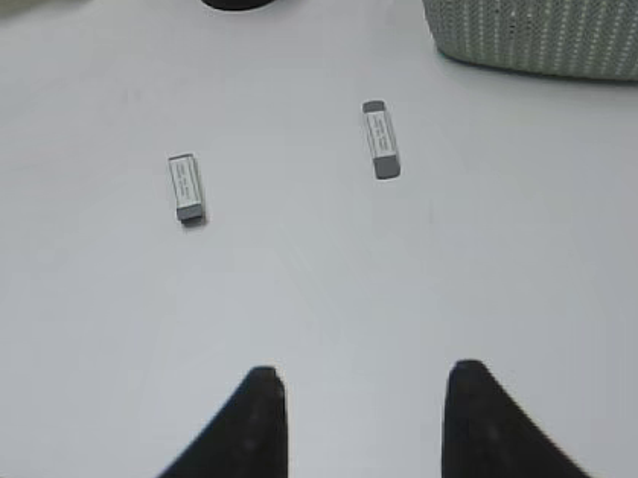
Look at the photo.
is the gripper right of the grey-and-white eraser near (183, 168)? Yes
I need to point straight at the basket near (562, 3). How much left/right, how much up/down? Right by 124 mm, up by 31 mm
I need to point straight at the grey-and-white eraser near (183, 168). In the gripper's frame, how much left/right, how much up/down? Left by 105 mm, down by 58 mm
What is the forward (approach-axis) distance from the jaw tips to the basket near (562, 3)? Approx. 373 mm
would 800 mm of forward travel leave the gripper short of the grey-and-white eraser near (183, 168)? No
